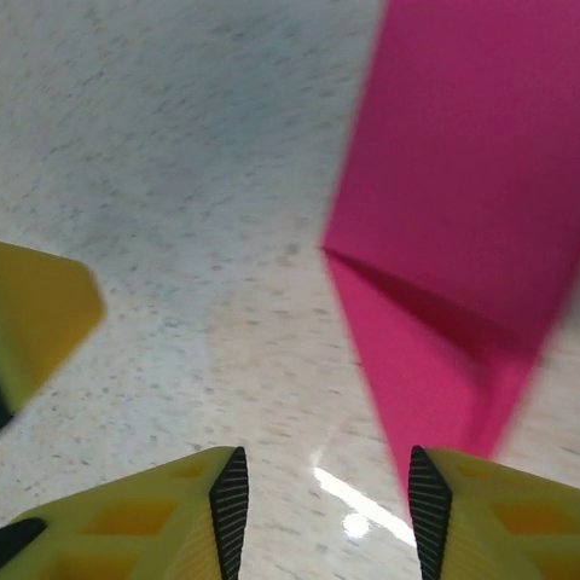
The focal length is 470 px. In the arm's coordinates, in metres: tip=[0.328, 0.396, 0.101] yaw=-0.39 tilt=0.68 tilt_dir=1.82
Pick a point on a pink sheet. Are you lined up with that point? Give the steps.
Pink sheet: at (502, 108)
Spot straight below the gripper: (434, 404)
Offset right in the picture ≈ 0.027 m
Offset up in the picture ≈ 0.104 m
Picture right, in the arm's axes = (cos(yaw), sin(yaw)) = (cos(-0.39), sin(-0.39)) = (0.925, -0.380)
Picture up, in the arm's axes = (-sin(yaw), cos(yaw)) = (0.380, 0.925)
Move = offset right × picture right + offset up × picture up = 0.027 × (0.925, -0.380) + 0.104 × (0.380, 0.925) = (0.064, 0.086) m
Goal = tip + move = (0.328, 0.396) + (0.064, 0.086) = (0.392, 0.482) m
Length of the move = √(0.064² + 0.086²) = 0.107 m
Lined up (within 0.02 m)? 0.107 ≥ 0.02, so no
